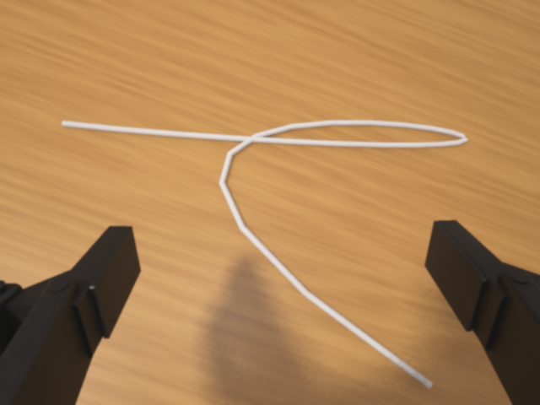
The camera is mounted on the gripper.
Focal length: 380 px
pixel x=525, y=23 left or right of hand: right
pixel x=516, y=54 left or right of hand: right
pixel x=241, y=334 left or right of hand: left
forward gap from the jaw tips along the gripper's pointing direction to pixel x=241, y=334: 31 millimetres
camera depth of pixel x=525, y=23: 306 millimetres
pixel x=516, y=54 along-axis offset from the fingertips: 202 millimetres
